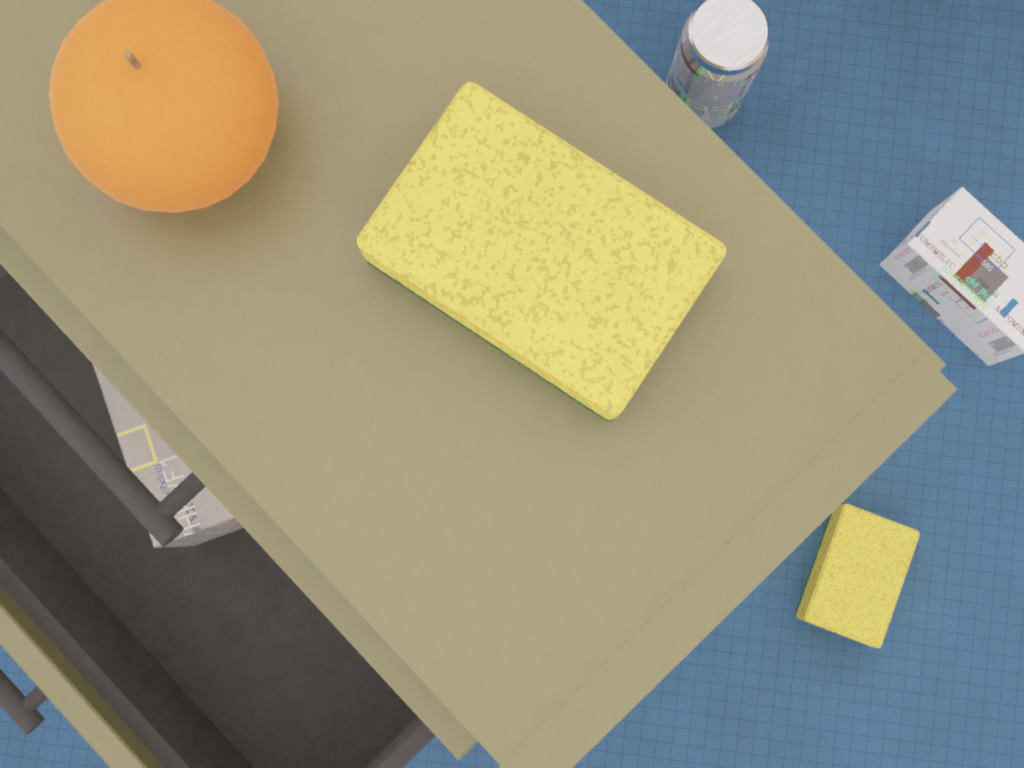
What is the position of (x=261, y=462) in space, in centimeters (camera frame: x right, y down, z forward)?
(-8.6, 2.7, 44.6)

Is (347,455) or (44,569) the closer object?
(347,455)

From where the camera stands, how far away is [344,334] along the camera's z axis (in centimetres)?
45.1

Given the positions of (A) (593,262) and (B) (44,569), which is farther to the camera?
(B) (44,569)

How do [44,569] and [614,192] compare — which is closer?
[614,192]

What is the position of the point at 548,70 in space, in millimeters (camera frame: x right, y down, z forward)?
(13, -111, 462)

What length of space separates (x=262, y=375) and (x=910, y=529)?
71.5cm

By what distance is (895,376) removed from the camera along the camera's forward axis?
449 mm

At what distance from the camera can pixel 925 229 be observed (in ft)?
3.33

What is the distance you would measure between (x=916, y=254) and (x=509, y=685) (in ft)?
2.27

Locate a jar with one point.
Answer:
[719, 57]

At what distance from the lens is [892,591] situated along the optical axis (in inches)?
40.28

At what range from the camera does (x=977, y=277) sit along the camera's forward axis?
1.01m

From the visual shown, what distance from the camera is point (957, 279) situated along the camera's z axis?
101.0cm

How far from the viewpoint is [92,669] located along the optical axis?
0.60 metres

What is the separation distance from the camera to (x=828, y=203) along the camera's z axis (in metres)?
1.10

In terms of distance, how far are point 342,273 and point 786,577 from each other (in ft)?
2.30

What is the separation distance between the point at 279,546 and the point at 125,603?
0.25 meters
